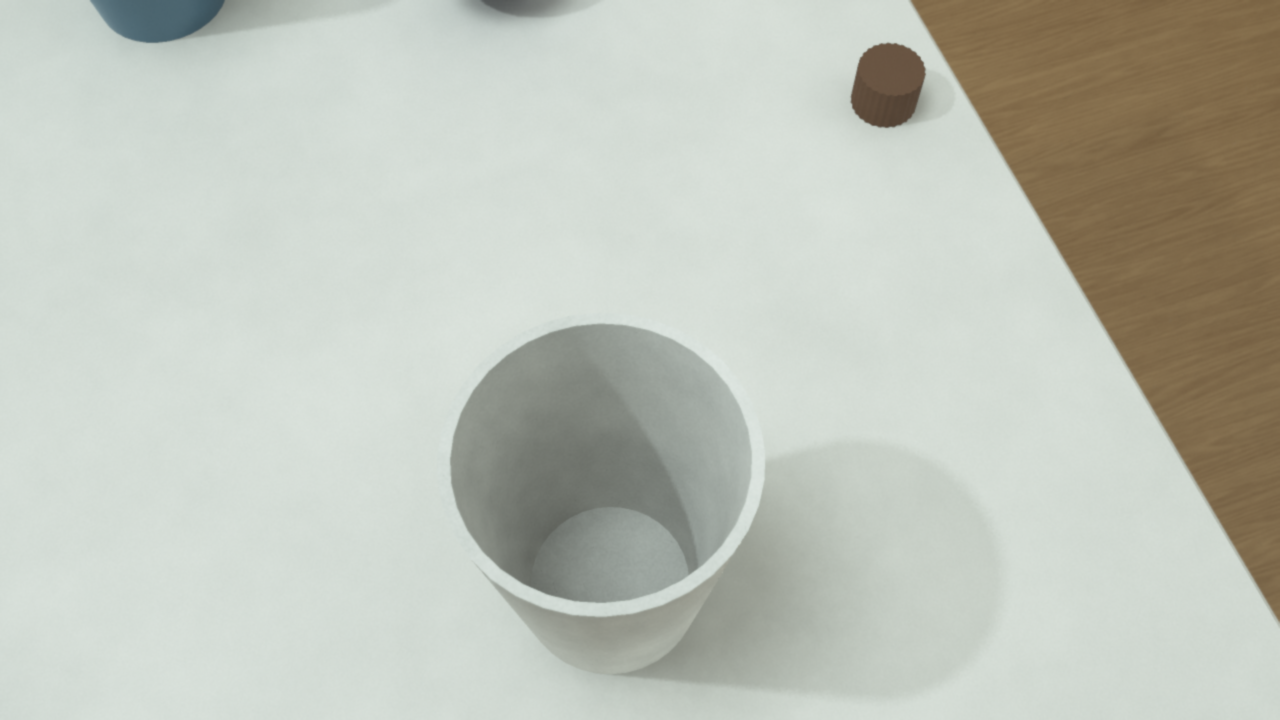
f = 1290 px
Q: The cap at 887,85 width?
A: 2.3 centimetres
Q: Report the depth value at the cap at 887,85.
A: 44.7 centimetres
